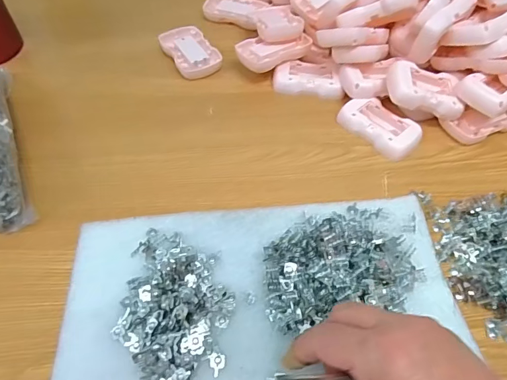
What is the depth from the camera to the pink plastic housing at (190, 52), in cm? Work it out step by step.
Edge pixels: (173, 29), (209, 75)
Physical size across the view ≈ 7.4 cm
Size in the image = √((209 - 173)² + (75 - 29)²) = 58 px
Focal length ≈ 390 px
Depth = focal length · physical size / size in the image = 390 · 7.4 / 58 = 49.8 cm
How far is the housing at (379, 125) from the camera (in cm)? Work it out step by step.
Edge pixels: (344, 104), (414, 147)
Physical size across the view ≈ 9.0 cm
Size in the image = √((414 - 344)² + (147 - 104)²) = 82 px
Depth = focal length · physical size / size in the image = 390 · 9.0 / 82 = 42.8 cm
